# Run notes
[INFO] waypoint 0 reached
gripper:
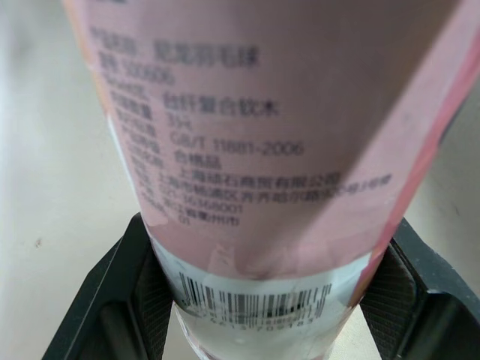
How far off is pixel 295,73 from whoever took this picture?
3.7 centimeters.
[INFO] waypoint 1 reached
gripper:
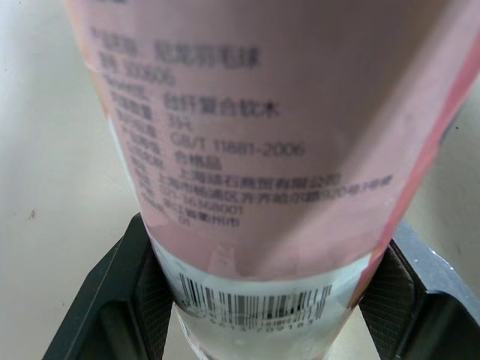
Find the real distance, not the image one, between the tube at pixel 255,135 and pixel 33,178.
14.6 centimeters.
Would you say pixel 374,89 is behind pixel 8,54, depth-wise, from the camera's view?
No.
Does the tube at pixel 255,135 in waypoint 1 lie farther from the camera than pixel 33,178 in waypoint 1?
No.
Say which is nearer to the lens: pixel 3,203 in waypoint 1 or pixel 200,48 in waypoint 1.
Pixel 200,48 in waypoint 1.
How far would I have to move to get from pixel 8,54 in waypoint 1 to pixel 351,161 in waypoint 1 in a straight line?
21.0 centimeters.
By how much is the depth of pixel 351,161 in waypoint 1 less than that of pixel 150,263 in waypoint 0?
2.1 centimeters.
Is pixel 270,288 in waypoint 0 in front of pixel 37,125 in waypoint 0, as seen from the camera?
Yes.
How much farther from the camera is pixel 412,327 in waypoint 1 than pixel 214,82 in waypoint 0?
2.2 centimeters.
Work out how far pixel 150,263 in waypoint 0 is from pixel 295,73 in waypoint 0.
5.1 centimeters.
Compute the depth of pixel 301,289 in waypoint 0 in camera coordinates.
5.5 centimeters.
